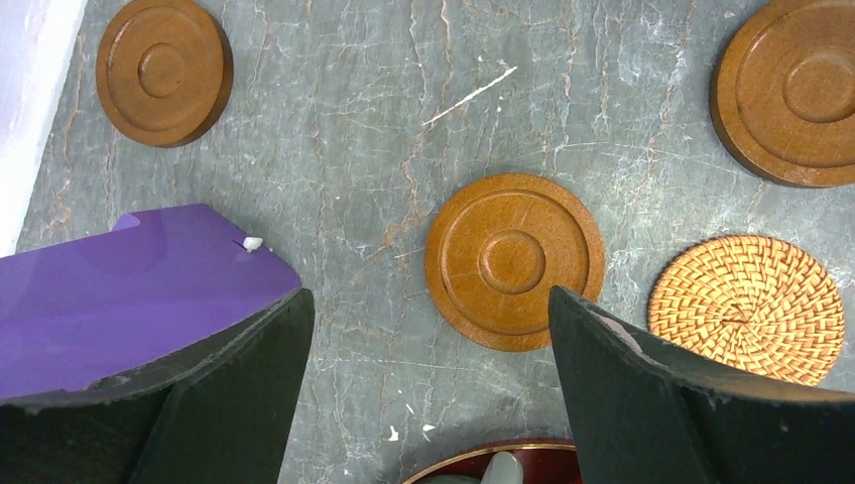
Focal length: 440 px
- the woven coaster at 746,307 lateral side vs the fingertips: right
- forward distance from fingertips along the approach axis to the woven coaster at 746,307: 4.7cm
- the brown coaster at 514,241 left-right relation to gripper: right
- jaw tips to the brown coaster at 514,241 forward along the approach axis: 9.3cm
